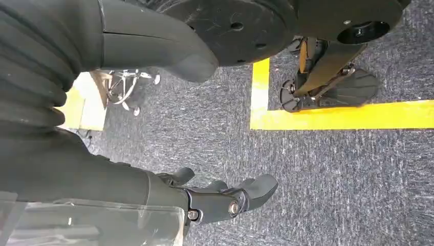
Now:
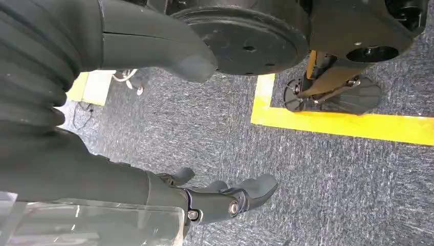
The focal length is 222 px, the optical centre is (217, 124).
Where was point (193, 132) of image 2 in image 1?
[194, 146]
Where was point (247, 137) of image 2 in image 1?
[248, 143]
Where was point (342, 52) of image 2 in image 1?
[332, 36]
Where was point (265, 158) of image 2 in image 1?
[269, 163]
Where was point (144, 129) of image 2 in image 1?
[144, 149]
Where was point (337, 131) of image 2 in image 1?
[338, 126]
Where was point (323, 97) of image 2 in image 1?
[320, 92]
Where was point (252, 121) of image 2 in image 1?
[251, 127]
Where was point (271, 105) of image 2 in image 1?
[269, 109]
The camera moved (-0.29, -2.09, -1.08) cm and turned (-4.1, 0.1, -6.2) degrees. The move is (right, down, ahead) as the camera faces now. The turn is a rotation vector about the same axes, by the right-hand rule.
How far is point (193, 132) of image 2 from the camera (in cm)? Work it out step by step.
Match in image 1: (194, 146)
Lens distortion: small
With the camera's turn undone = (194, 146) rotated by (4.1, -0.1, 6.2) degrees = (192, 127)
Parallax in y = 127 - 132 = -5 px, too small to triangulate
Estimated depth: about 92.2 cm
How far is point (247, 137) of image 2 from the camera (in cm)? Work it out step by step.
Match in image 1: (248, 143)
Lens distortion: small
With the camera's turn undone = (248, 143) rotated by (4.1, -0.1, 6.2) degrees = (246, 130)
Parallax in y = 130 - 137 = -7 px, too small to triangulate
Estimated depth: about 76.2 cm
